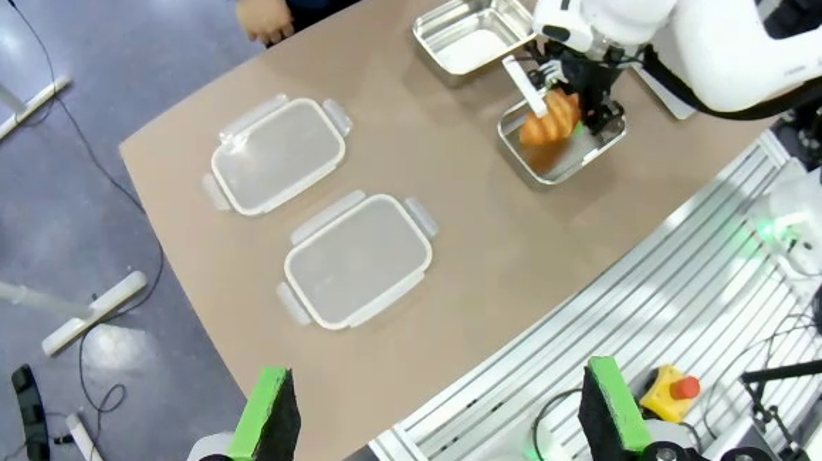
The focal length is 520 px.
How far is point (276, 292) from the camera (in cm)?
68.0
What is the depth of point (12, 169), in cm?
156.6
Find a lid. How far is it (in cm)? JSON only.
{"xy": [284, 146], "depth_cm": 73.3}
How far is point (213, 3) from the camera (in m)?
1.838
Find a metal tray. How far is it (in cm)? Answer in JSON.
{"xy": [466, 34], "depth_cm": 82.6}
